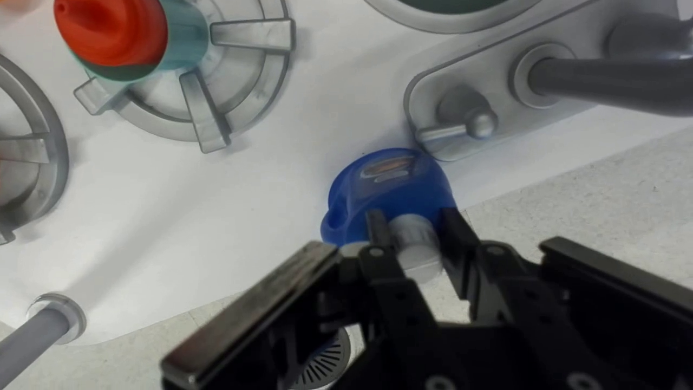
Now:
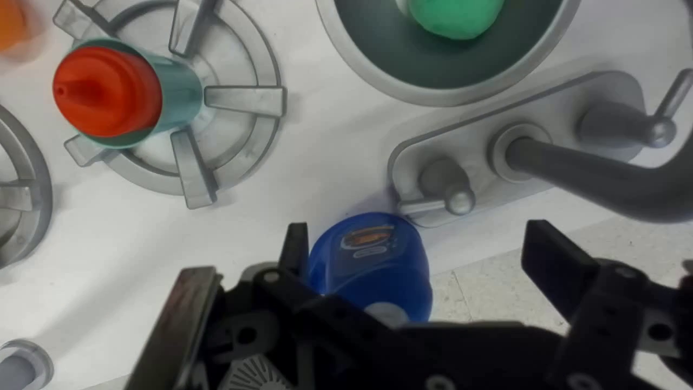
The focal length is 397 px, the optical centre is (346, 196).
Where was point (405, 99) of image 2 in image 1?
[419, 26]
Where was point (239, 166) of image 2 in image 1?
[250, 107]
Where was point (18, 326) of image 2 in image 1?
[48, 280]
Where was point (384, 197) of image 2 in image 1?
[400, 132]
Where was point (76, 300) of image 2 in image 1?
[101, 253]
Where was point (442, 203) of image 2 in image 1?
[463, 128]
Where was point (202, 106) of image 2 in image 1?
[209, 45]
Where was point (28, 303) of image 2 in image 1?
[56, 258]
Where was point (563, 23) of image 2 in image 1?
out of view
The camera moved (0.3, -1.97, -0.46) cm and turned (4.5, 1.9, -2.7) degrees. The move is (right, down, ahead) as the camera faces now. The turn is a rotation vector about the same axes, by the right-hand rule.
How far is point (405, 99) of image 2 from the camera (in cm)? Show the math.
Same point in image 1: (419, 26)
Lens distortion: small
With the camera's turn undone = (419, 26) rotated by (-4.5, -1.9, 2.7) degrees = (410, 66)
Shift in y = 66 - 99 = -33 px
Pixels from centre = 66 - 196 = -130 px
Depth = (focal length * move down - pixels from centre * move ahead) / shift = (397 * (-1.97) - (-130) * (-0.46)) / (-33) = (-782.09 - 59.8) / (-33) = -841.89 / (-33) = 25.5 cm
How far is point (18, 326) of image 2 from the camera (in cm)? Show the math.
Same point in image 1: (48, 280)
Lens distortion: small
With the camera's turn undone = (48, 280) rotated by (-4.5, -1.9, 2.7) degrees = (16, 301)
Shift in y = 301 - 326 = -25 px
Pixels from centre = 301 - 196 = 105 px
Depth = (focal length * move down - pixels from centre * move ahead) / shift = (397 * (-1.97) - 105 * (-0.46)) / (-25) = (-782.09 - (-48.3)) / (-25) = -733.79 / (-25) = 29.4 cm
